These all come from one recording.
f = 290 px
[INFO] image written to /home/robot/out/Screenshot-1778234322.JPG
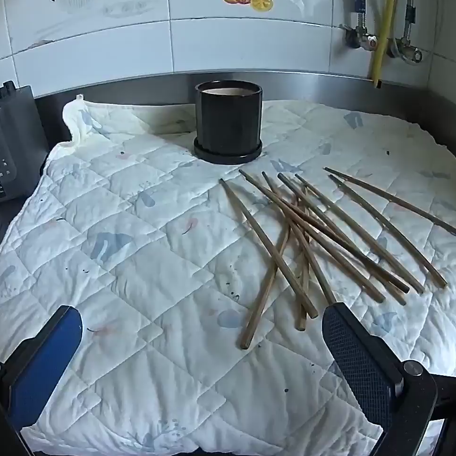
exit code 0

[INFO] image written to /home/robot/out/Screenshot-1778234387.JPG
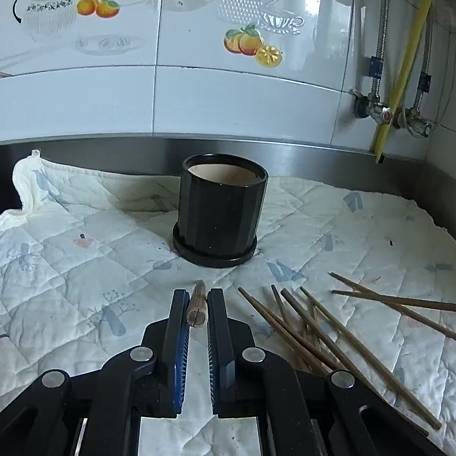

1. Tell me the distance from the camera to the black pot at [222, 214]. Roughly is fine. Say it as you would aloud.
Thirteen inches
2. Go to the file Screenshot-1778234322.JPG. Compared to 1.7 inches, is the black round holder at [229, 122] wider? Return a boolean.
True
